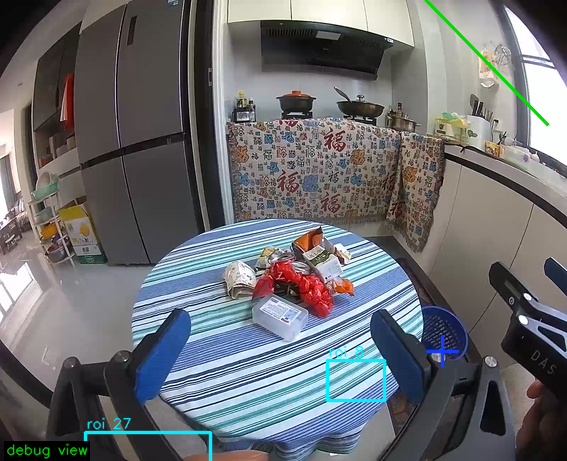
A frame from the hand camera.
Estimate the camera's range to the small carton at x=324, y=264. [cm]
41.3 centimeters

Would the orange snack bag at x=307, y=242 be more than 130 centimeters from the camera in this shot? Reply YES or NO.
NO

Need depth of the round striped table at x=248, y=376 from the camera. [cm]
28.4 centimeters

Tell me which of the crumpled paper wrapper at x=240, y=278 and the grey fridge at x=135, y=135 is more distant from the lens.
the grey fridge

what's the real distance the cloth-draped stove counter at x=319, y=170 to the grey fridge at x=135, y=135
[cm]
104.4 centimeters

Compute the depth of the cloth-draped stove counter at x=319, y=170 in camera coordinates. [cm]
108.8 centimeters

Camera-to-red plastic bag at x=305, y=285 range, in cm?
39.2 centimeters

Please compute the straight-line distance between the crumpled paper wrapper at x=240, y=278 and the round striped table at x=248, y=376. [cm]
19.9 centimeters

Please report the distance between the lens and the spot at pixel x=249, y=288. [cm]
43.7 centimeters

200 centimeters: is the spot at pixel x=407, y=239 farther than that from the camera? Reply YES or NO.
NO

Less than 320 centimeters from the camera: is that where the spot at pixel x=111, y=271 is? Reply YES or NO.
YES

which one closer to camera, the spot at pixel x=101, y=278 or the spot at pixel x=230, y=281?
the spot at pixel x=230, y=281

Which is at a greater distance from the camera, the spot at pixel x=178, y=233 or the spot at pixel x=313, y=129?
the spot at pixel x=178, y=233

